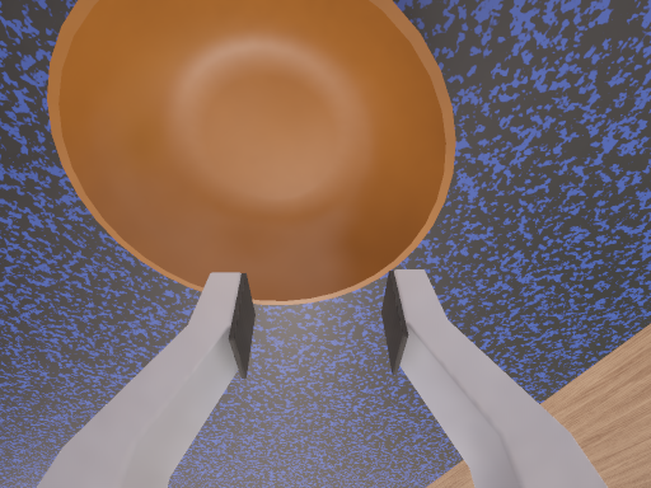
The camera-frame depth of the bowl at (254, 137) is 0.14 metres.
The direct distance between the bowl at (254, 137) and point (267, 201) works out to 0.03 metres.
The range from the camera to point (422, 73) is 0.10 metres.
